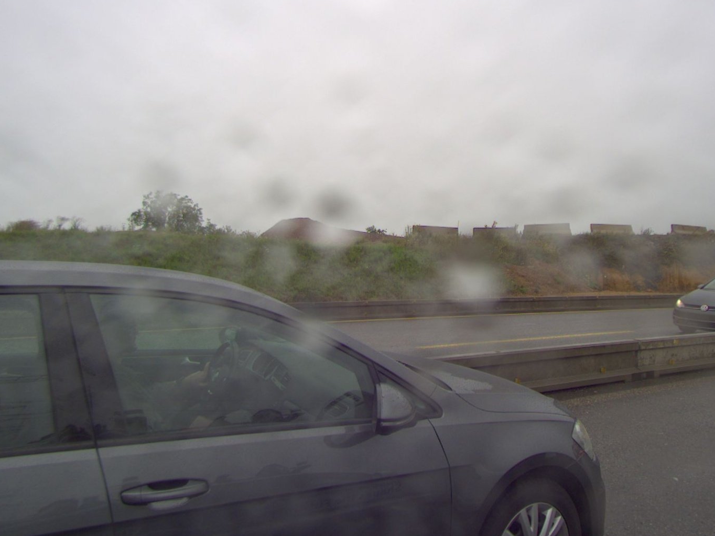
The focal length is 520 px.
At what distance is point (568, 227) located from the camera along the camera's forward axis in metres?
36.9

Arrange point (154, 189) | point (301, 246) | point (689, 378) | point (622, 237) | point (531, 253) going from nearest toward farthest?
point (689, 378), point (301, 246), point (531, 253), point (622, 237), point (154, 189)

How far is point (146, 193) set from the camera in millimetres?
64014

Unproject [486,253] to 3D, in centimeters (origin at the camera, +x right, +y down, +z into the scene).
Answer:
(674, -72, 2699)

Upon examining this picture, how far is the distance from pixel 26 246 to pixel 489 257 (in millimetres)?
20355

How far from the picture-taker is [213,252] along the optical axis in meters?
20.2

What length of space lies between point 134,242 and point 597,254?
28280 mm

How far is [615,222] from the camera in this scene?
38496 mm

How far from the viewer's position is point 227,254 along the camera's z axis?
20326 mm

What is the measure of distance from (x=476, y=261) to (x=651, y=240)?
17942 mm

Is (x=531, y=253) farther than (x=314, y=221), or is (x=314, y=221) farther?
(x=314, y=221)

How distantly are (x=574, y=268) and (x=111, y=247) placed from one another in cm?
2469

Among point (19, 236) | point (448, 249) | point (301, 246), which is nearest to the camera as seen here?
point (19, 236)

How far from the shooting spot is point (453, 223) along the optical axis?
34282mm

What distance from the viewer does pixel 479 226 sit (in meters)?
35.1

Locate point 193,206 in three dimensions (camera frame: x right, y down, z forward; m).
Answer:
(-21.40, -7.69, 66.94)

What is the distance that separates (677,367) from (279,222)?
109 ft

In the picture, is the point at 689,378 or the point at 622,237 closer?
the point at 689,378

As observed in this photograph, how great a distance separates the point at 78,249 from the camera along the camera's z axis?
17947 mm

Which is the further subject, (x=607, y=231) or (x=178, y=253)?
(x=607, y=231)

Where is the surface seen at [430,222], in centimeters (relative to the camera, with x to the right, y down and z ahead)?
(472, -283, 3348)

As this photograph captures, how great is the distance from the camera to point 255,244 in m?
21.8

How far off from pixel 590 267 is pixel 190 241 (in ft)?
82.0
